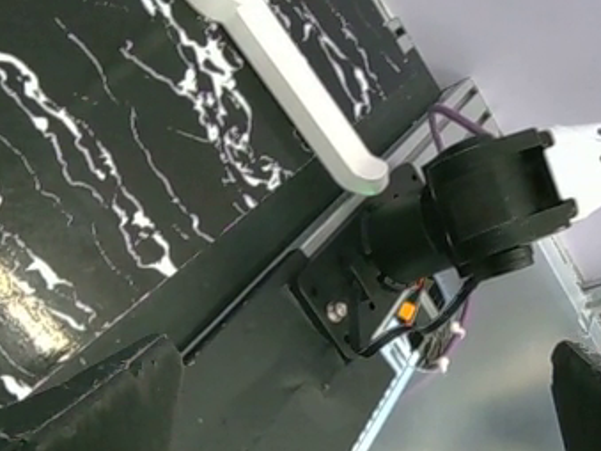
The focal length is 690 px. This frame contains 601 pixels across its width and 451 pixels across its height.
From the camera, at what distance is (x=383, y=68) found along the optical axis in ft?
2.071

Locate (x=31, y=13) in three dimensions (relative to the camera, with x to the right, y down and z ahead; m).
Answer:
(-0.141, -0.112, 0.390)

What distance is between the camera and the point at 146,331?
0.369 m

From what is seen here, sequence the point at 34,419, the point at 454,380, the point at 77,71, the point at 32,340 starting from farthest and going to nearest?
the point at 454,380 → the point at 77,71 → the point at 32,340 → the point at 34,419

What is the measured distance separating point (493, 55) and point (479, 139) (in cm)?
33.5

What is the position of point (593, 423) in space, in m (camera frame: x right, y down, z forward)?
(0.054, 0.036, 0.120)

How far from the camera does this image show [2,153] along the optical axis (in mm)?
350

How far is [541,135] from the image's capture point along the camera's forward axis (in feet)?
1.373

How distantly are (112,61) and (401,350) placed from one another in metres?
0.275

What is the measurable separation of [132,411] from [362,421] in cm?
35.1

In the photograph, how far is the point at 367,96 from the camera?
59.5 centimetres

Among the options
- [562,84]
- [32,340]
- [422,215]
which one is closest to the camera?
[32,340]

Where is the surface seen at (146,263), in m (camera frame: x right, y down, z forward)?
(-0.082, 0.021, 0.383)

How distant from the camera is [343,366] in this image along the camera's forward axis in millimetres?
456

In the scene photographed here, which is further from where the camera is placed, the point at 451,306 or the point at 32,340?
the point at 451,306

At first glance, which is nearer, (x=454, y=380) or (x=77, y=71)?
(x=77, y=71)

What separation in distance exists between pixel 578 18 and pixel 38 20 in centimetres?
50.0

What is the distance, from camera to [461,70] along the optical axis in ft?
2.442

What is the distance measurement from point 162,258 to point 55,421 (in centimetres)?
29.7

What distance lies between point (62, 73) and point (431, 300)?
1.042 feet

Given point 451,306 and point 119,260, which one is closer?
point 119,260

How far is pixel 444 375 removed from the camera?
1.753ft

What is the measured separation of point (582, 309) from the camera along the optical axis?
2.499 ft
